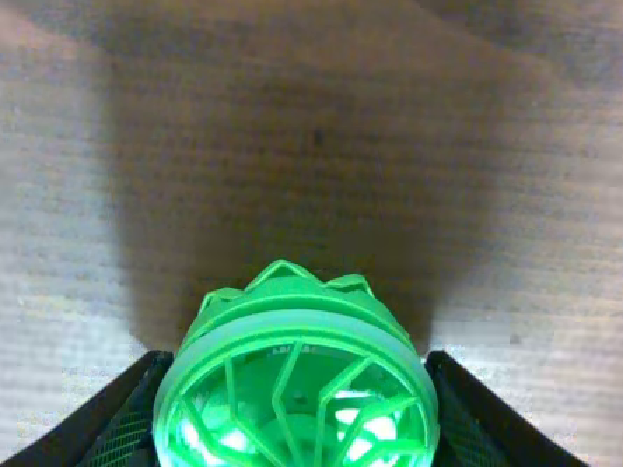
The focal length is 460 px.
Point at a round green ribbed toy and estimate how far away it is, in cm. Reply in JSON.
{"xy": [296, 389], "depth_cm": 7.4}
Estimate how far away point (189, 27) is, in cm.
7.9
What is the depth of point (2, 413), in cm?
10.8
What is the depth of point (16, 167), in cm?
8.8
